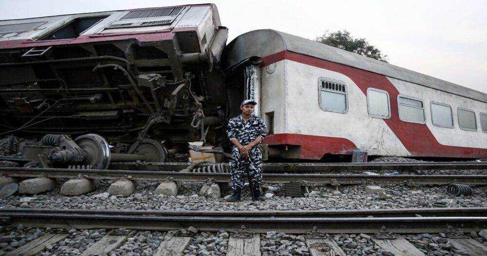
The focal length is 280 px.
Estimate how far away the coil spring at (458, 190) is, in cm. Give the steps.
Endpoints: (446, 189), (472, 191)
Physical span ≈ 36.3 cm
Apparent span = √((472 - 446)² + (191 - 189)²) = 26 px
Distance from the camera = focal length × physical span / apparent span = 280 × 36.3 / 26 = 390.9 cm
